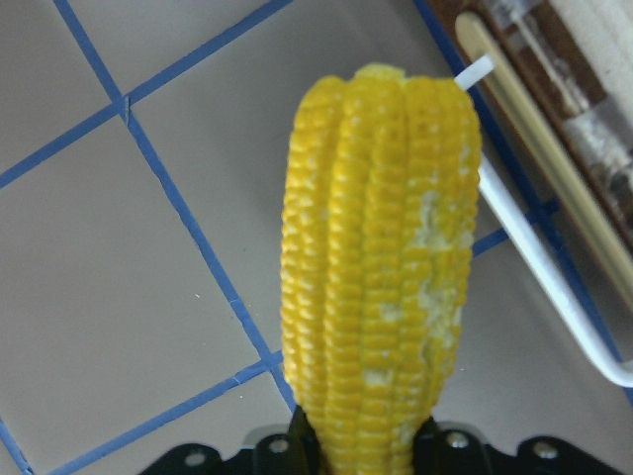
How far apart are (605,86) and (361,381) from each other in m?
0.140

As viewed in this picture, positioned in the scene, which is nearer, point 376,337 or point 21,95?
point 376,337

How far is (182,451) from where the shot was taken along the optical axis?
10.4 cm

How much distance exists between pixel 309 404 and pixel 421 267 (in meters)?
0.044

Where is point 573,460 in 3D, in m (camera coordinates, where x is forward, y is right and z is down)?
(0.098, 0.055, 0.048)

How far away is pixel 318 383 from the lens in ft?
0.358

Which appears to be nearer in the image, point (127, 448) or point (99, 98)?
point (99, 98)

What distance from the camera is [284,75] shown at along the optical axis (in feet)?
1.178

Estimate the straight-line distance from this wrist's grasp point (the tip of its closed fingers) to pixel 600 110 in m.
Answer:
0.139

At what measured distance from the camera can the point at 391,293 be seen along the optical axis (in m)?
0.100

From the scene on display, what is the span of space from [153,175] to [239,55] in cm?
11.8

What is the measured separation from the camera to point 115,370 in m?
0.389

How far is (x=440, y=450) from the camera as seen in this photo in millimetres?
103

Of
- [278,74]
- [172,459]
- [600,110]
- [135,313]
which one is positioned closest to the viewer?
[172,459]

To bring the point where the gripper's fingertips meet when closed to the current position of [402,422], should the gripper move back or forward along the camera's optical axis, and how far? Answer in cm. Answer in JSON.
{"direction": "back", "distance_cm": 5.2}

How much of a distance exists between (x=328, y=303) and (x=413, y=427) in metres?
0.038

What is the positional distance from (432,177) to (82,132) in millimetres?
359

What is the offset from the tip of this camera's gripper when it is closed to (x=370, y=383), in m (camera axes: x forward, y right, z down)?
(-0.055, -0.001, -0.024)

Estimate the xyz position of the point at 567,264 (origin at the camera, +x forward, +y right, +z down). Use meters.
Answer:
(0.357, 0.193, 0.020)

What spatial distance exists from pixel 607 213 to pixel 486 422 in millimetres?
238

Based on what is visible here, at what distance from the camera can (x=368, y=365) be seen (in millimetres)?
104

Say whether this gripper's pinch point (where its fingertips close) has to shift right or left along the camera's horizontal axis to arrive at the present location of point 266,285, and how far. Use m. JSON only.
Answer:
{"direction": "left", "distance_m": 0.055}

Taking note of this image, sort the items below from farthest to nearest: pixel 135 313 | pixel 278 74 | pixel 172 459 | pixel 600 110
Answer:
pixel 135 313 → pixel 278 74 → pixel 600 110 → pixel 172 459

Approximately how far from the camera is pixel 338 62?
35.5 cm

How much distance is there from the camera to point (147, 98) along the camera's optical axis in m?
0.368

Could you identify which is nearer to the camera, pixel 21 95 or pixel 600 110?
pixel 600 110

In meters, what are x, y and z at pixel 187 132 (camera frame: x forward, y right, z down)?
(0.368, -0.106, -0.086)
